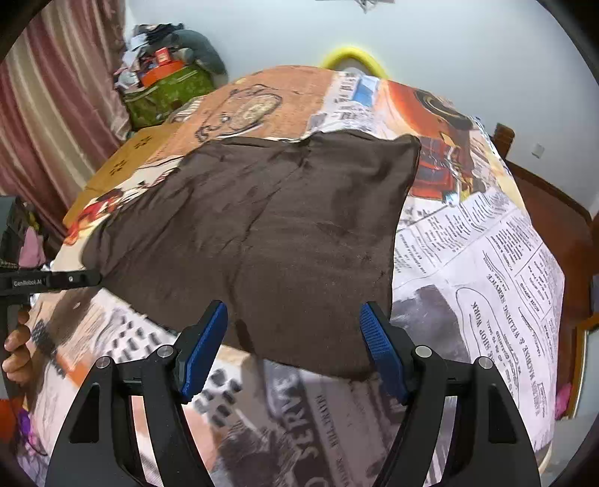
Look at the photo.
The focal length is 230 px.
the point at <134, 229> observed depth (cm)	22.0
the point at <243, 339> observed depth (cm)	14.8
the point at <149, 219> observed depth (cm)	22.3
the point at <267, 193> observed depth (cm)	20.1
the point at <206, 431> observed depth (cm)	11.0
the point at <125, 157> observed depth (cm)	60.7
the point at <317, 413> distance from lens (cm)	12.2
